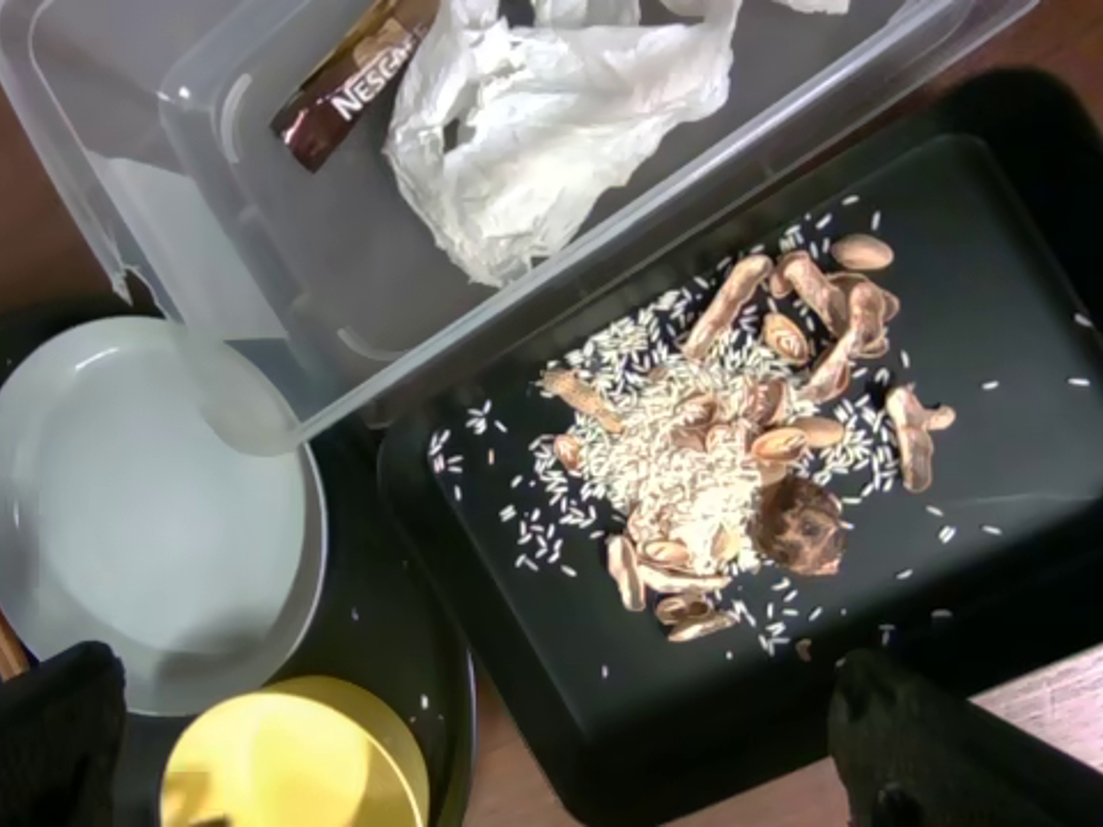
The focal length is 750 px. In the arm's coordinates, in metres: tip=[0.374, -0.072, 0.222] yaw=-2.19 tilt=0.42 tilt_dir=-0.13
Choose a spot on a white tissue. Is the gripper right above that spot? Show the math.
White tissue: at (564, 93)
Spot straight below the gripper: (587, 465)
Gap right in the image ≈ -0.007 m
Gap up in the image ≈ 0.140 m
Image right, in the arm's axes = (cos(yaw), sin(yaw)) = (cos(-2.19), sin(-2.19)) = (-0.580, -0.814)
Image up, in the arm's axes = (-sin(yaw), cos(yaw)) = (0.814, -0.580)
Move = gap right × image right + gap up × image up = -0.007 × (-0.580, -0.814) + 0.140 × (0.814, -0.580) = (0.118, -0.076) m
Goal = tip + move = (0.374, -0.072) + (0.118, -0.076) = (0.492, -0.148) m
Length of the move = √(0.118² + (-0.076)²) = 0.140 m
Lined up (within 0.02 m)? 0.140 ≥ 0.02, so no
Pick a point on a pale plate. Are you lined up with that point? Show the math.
Pale plate: at (150, 531)
Spot straight below the gripper: (587, 465)
Gap right in the image ≈ -0.208 m
Gap up in the image ≈ -0.040 m
Image right, in the arm's axes = (cos(yaw), sin(yaw)) = (cos(-2.19), sin(-2.19)) = (-0.580, -0.814)
Image up, in the arm's axes = (-sin(yaw), cos(yaw)) = (0.814, -0.580)
Move = gap right × image right + gap up × image up = -0.208 × (-0.580, -0.814) + (-0.040) × (0.814, -0.580) = (0.088, 0.193) m
Goal = tip + move = (0.374, -0.072) + (0.088, 0.193) = (0.462, 0.121) m
Length of the move = √(0.088² + 0.193²) = 0.212 m
Lined up (within 0.02 m)? 0.212 ≥ 0.02, so no
